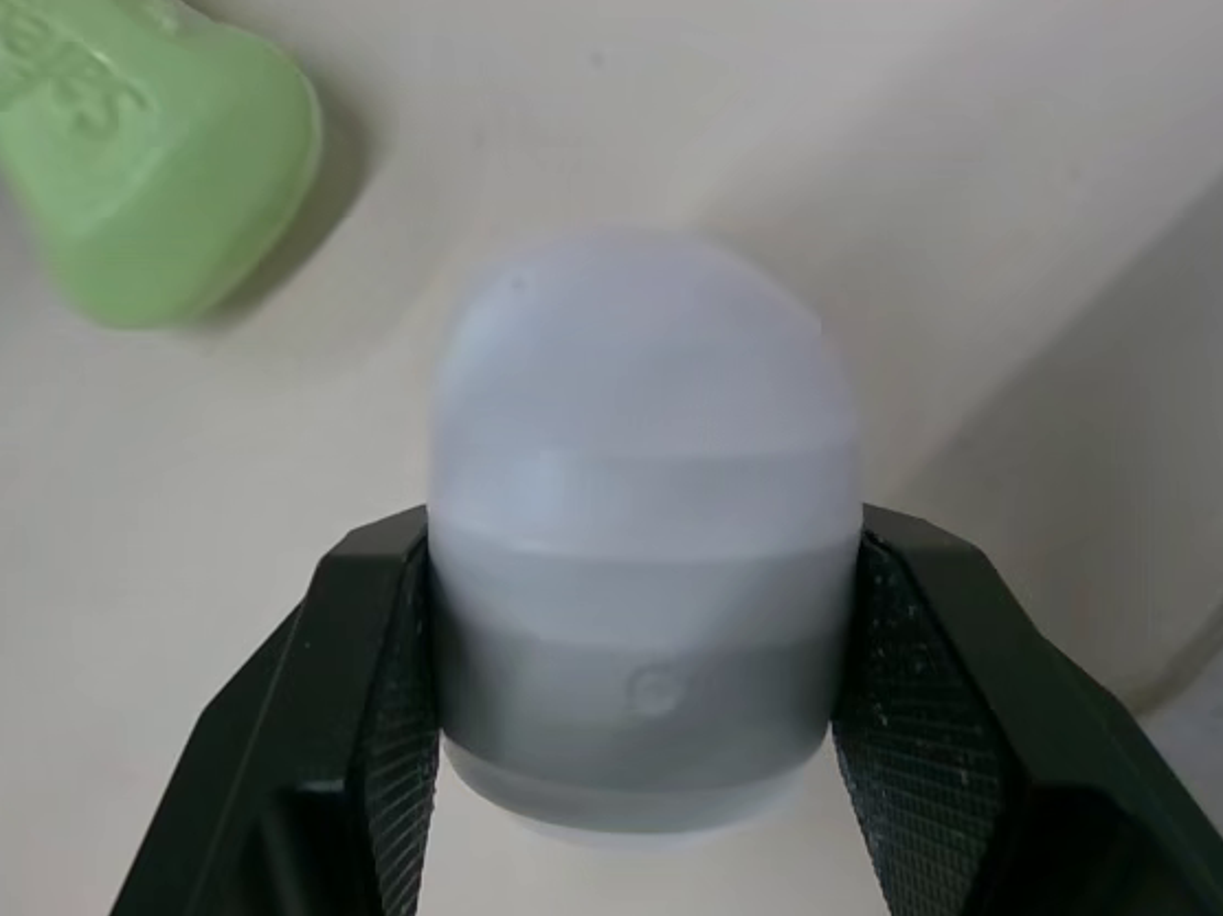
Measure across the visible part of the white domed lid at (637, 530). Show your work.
Real span ≈ 4.0 cm
Edge pixels: (429, 530), (859, 530)
Span in the image = 859 - 429 = 430 px
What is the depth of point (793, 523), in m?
0.075
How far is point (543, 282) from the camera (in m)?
0.088
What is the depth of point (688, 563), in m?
0.072
